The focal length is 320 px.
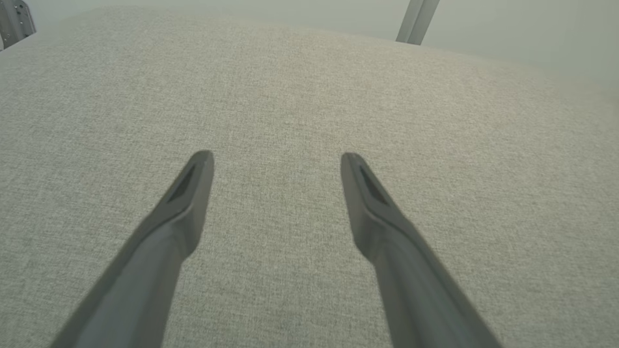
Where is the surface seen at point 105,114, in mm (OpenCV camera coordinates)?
(-167, -49, 236)

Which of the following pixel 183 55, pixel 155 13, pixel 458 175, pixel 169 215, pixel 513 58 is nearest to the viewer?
pixel 169 215

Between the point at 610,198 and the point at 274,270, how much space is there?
0.949ft

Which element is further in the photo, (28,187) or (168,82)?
(168,82)

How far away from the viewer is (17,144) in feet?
0.657

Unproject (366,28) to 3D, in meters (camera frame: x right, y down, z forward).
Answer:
(0.144, -0.367, 0.784)

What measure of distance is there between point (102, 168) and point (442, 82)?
1.192 ft

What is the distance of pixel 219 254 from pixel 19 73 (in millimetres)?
278

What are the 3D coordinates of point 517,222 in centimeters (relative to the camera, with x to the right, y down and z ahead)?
(14.9, 3.4, 24.8)

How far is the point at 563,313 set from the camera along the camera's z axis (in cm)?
21.5

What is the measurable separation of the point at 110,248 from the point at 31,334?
53mm

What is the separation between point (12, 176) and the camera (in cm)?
18.4

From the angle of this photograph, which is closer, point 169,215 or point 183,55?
point 169,215

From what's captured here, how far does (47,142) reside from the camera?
0.678ft

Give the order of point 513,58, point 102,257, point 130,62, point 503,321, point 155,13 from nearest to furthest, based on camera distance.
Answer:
point 102,257 < point 503,321 < point 130,62 < point 155,13 < point 513,58

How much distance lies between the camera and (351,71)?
1.175 ft

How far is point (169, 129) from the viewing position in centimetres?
23.7

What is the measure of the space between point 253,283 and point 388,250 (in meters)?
0.124

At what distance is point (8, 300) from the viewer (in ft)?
0.481

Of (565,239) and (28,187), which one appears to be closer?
(28,187)

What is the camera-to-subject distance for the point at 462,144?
296mm

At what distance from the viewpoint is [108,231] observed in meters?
0.179

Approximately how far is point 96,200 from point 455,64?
0.451m
